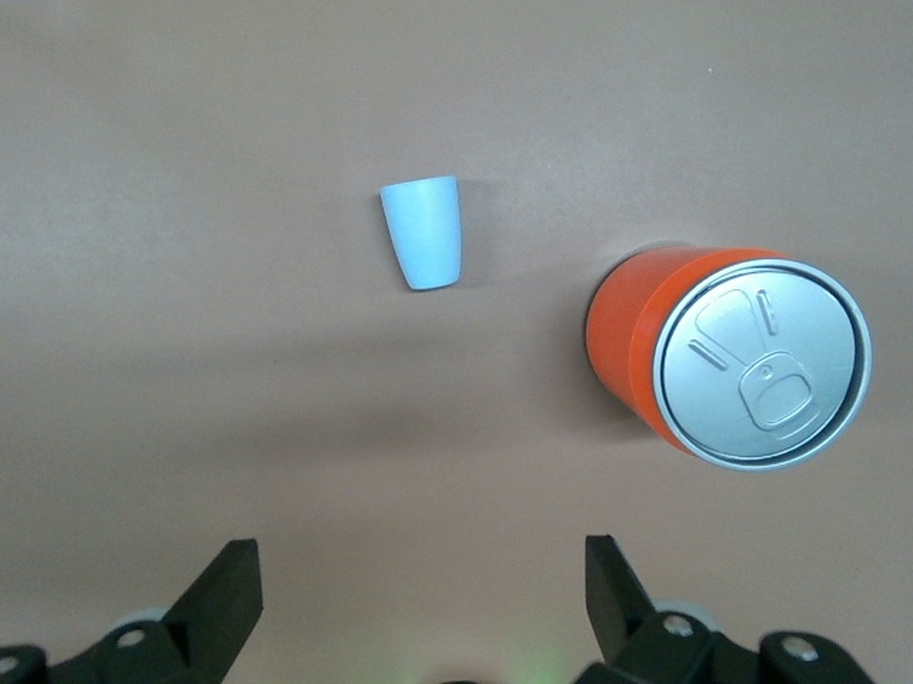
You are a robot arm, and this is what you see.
Operator: To find the small light-blue tapered plastic cup at column 420, row 207 in the image after spotting the orange can at column 736, row 349, should I look left or right?
Robot: left
Operator: If the orange can at column 736, row 349 were moved halfway toward the small light-blue tapered plastic cup at column 420, row 207, would it then be right of the small light-blue tapered plastic cup at column 420, row 207 in the camera's view?
Robot: yes
Operator: Which side of the photo, bottom or top, should a crop start from so that the orange can at column 736, row 349 disappears before the small light-blue tapered plastic cup at column 420, row 207?
Robot: bottom
